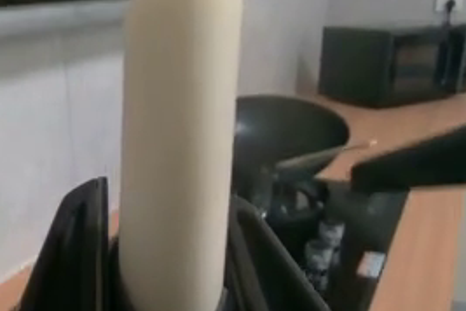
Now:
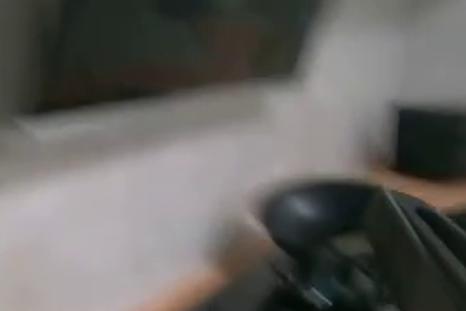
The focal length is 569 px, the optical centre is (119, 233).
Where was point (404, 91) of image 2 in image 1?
[333, 15]
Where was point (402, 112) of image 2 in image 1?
[333, 34]
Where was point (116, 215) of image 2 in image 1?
[39, 137]
